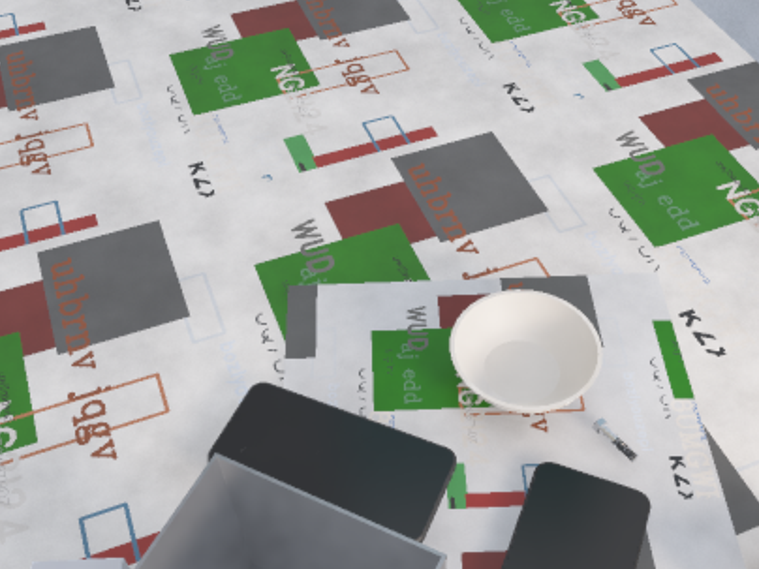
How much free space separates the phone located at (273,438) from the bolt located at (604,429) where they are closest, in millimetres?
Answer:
92 mm
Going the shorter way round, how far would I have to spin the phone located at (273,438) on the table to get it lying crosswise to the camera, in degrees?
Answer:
24 degrees
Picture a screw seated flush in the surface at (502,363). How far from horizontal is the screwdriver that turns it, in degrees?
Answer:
90 degrees
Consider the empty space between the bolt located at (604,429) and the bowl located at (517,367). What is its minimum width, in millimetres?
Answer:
20 mm
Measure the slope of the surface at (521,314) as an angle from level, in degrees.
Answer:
54 degrees
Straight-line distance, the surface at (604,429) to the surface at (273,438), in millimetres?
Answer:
213 mm
